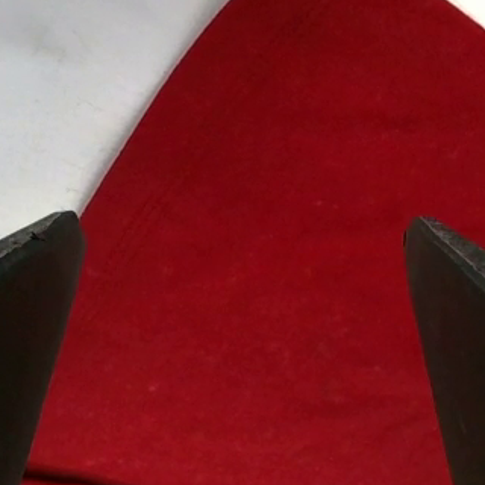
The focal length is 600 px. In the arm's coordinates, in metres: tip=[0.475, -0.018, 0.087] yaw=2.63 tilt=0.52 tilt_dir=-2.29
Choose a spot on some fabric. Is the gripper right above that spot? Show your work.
Fabric: pixel (240, 369)
Going straight down, the gripper lands at: (225, 139)
Gap right in the image ≈ 0.004 m
Gap up in the image ≈ -0.105 m
Image right, in the arm's axes = (cos(yaw), sin(yaw)) = (cos(2.63), sin(2.63)) = (-0.872, 0.490)
Image up, in the arm's axes = (-sin(yaw), cos(yaw)) = (-0.490, -0.872)
Move = gap right × image right + gap up × image up = 0.004 × (-0.872, 0.490) + (-0.105) × (-0.490, -0.872) = (0.048, 0.094) m
Goal = tip + move = (0.475, -0.018) + (0.048, 0.094) = (0.523, 0.076) m
Length of the move = √(0.048² + 0.094²) = 0.106 m
Lined up (within 0.02 m)? 0.106 ≥ 0.02, so no
